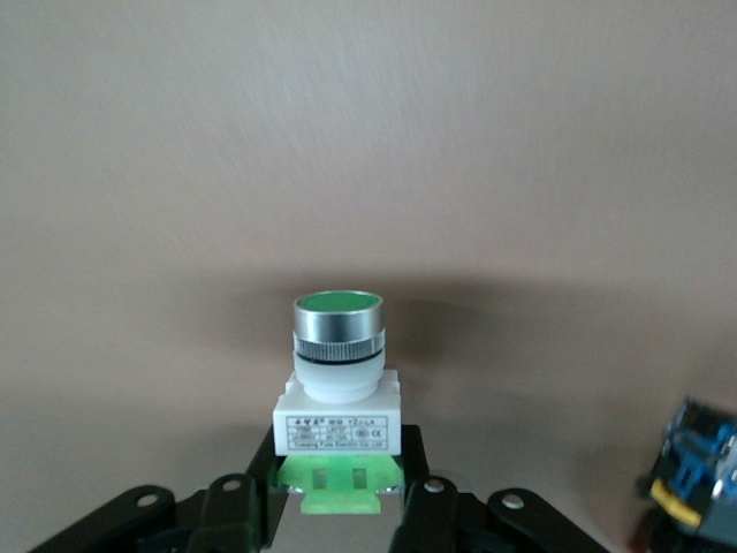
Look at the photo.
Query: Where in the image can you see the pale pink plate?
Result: I'd need a view that shows the pale pink plate, and this one doesn't.
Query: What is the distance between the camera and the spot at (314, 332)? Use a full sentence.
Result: The spot at (314, 332) is at a depth of 12.4 centimetres.
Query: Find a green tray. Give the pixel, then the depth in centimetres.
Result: I can't spot any green tray.
